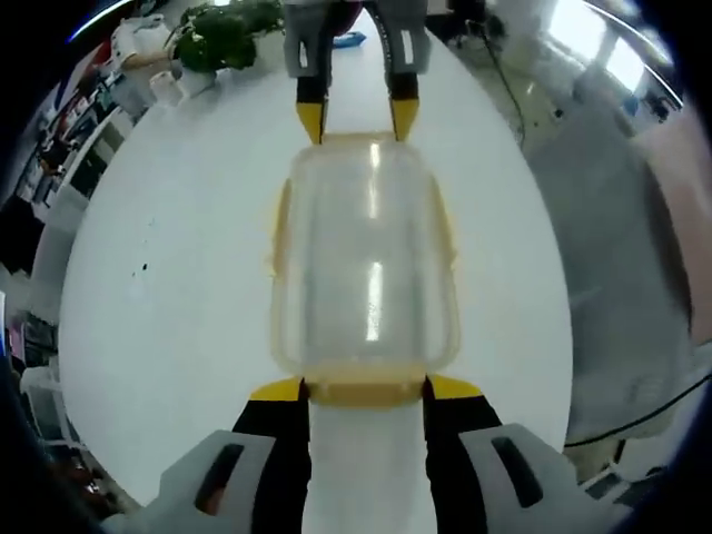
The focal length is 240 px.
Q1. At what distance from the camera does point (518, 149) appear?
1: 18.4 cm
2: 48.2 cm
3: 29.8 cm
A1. 3

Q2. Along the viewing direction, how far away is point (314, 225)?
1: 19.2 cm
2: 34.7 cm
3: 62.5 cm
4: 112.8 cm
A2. 1

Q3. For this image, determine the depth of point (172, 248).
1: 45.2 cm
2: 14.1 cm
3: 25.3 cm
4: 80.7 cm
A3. 3

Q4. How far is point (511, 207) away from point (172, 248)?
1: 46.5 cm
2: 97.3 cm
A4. 1

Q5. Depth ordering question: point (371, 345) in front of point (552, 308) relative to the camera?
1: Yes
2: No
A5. 1

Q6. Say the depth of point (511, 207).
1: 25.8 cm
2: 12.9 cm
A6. 1

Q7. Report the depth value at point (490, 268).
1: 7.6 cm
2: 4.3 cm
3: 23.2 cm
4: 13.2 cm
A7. 3

